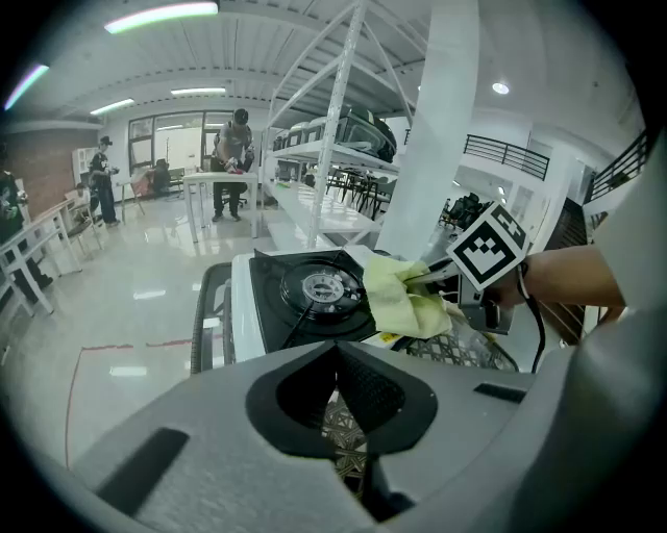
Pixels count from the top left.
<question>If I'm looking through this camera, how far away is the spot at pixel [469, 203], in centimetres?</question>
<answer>Estimated at 261.2 cm.</answer>
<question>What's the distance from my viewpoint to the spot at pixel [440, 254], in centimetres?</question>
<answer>The spot at pixel [440, 254] sits about 228.1 cm away.</answer>
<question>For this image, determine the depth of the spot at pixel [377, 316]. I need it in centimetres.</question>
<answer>About 21.7 cm.</answer>
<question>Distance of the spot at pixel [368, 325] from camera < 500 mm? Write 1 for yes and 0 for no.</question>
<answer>1</answer>
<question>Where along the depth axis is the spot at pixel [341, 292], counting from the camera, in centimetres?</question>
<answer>25.4 cm from the camera.</answer>
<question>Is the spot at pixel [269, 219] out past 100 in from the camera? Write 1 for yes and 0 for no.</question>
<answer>0</answer>
